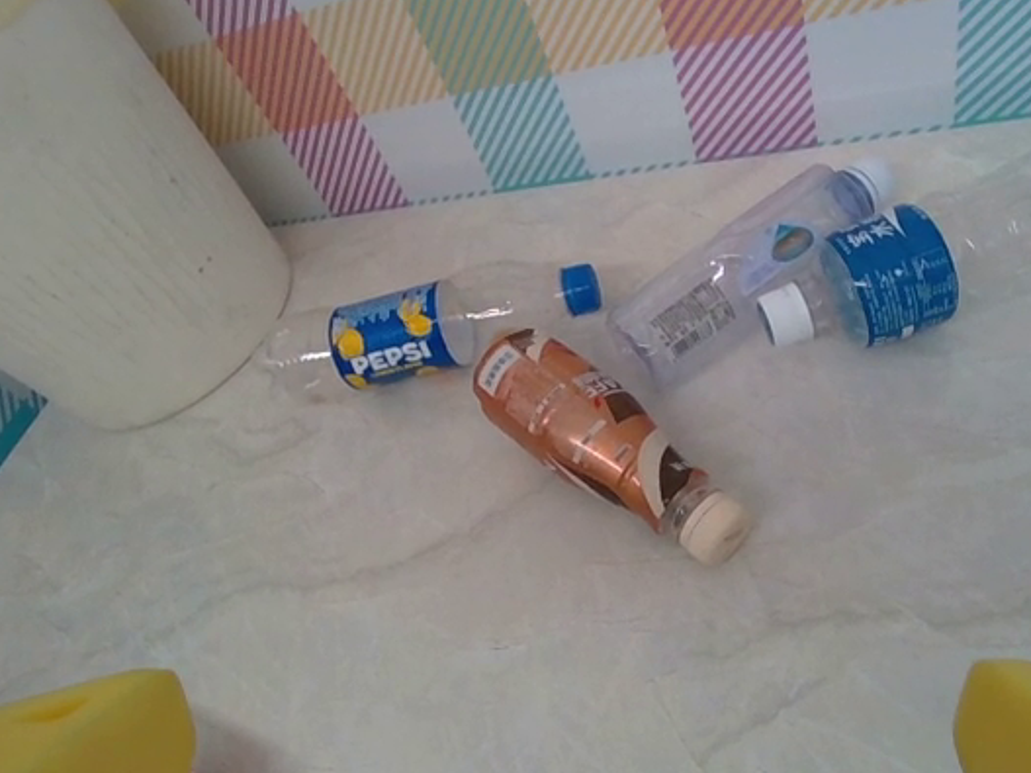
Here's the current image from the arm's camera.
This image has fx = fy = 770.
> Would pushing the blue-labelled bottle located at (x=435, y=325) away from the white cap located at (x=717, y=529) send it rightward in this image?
no
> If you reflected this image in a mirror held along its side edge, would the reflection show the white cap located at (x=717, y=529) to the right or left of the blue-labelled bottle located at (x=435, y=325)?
left
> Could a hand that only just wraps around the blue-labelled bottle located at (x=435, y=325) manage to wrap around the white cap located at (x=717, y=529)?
yes
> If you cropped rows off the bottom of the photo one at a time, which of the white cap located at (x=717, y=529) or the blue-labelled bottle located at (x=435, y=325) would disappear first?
the white cap
